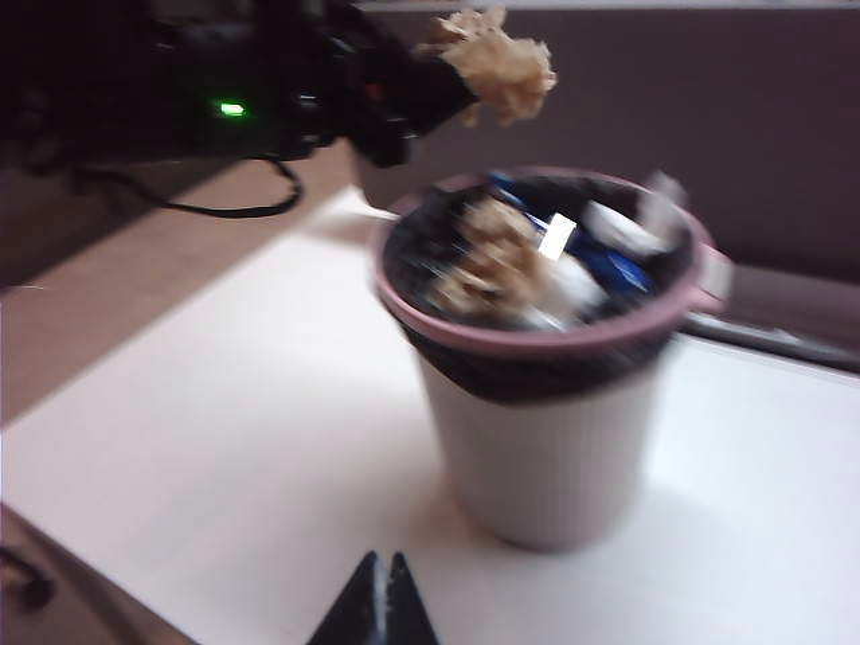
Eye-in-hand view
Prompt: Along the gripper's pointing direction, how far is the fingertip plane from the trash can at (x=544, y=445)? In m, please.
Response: Around 0.274 m

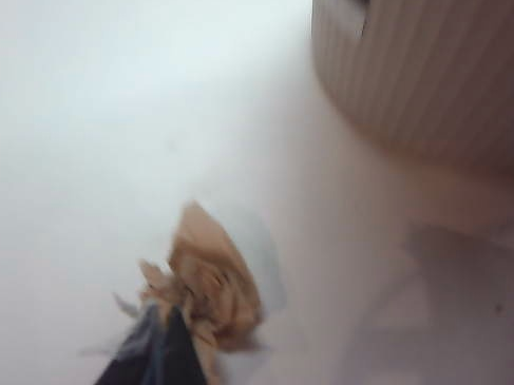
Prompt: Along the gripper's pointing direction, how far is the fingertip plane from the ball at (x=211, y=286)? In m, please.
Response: Around 0.097 m

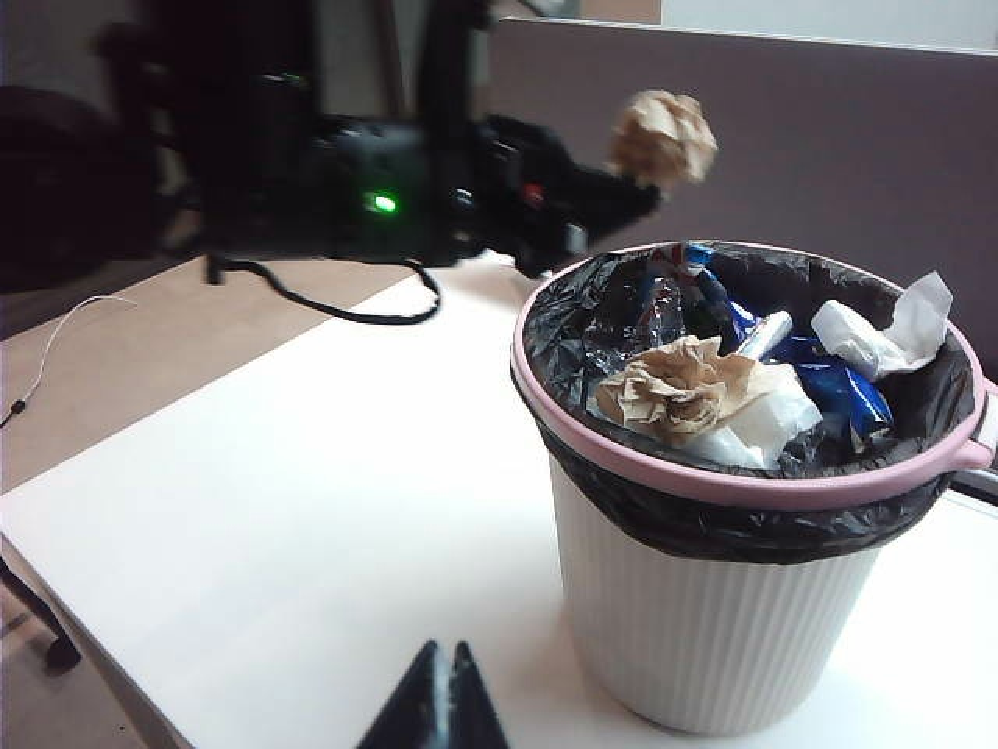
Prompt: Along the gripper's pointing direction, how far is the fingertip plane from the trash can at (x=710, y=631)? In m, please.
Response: Around 0.203 m

